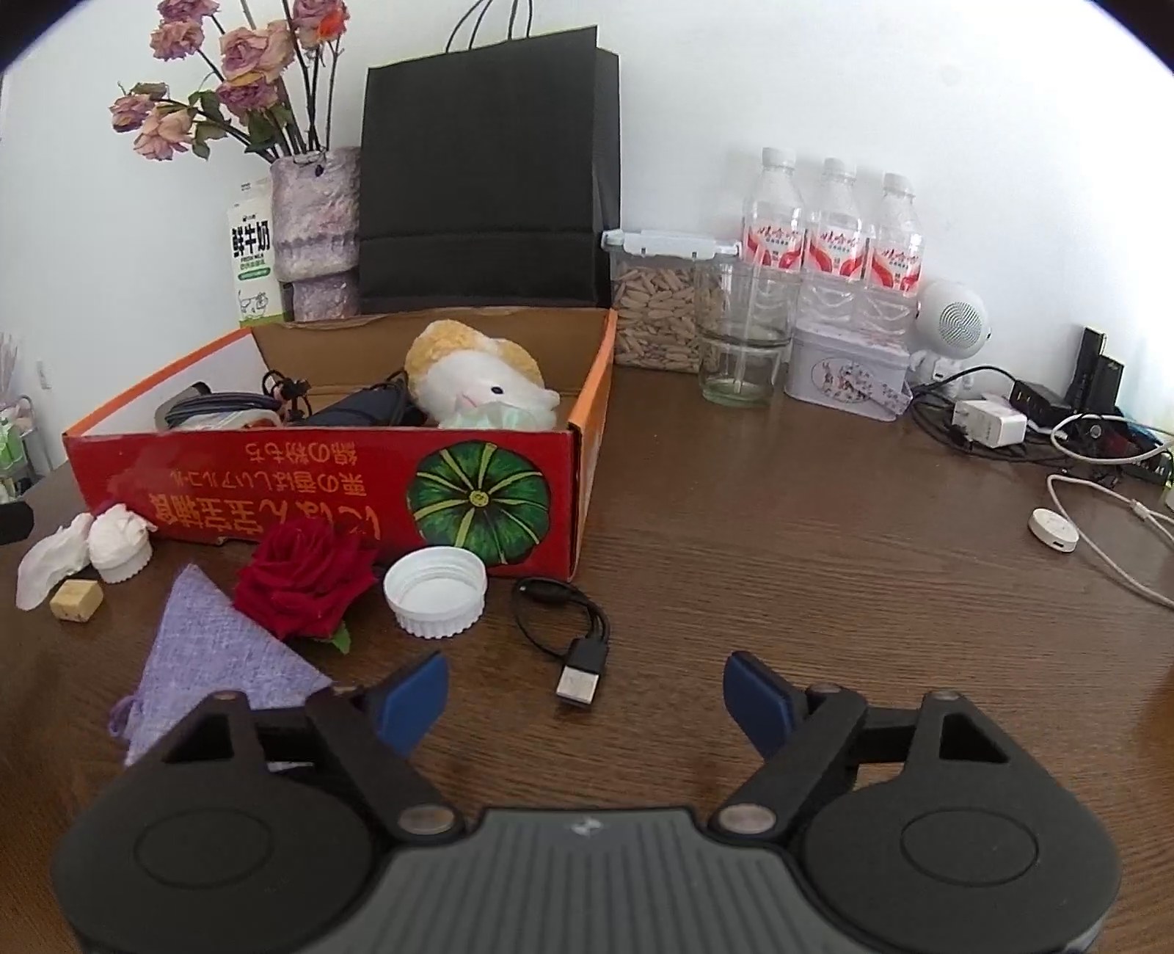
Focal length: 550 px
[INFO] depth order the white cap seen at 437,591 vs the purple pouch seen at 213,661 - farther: white cap
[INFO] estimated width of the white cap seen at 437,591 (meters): 0.04
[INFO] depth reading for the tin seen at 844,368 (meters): 0.41
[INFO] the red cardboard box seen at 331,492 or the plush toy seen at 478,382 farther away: plush toy
